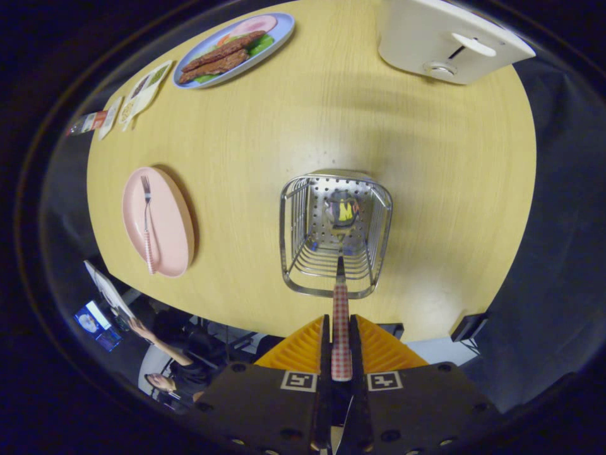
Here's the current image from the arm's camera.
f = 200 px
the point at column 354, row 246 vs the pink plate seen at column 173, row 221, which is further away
The pink plate seen at column 173, row 221.
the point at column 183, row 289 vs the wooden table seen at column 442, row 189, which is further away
The point at column 183, row 289.
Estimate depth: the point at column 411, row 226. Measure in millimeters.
Around 217mm.
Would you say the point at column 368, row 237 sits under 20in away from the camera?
Yes.
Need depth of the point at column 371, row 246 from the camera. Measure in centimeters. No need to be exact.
Around 23cm.
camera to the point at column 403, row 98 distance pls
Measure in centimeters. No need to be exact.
Around 17cm.
